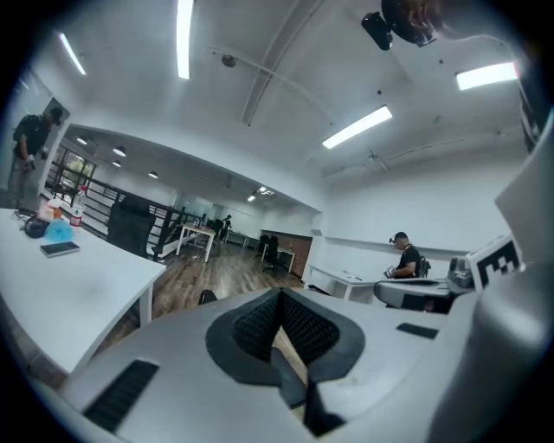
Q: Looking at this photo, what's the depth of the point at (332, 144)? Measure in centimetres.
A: 202
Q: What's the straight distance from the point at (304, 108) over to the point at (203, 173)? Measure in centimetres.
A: 523
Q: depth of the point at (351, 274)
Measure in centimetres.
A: 246
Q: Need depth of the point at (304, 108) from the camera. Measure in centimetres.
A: 202
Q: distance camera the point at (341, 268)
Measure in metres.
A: 2.95
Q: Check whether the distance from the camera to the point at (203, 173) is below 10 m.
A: yes
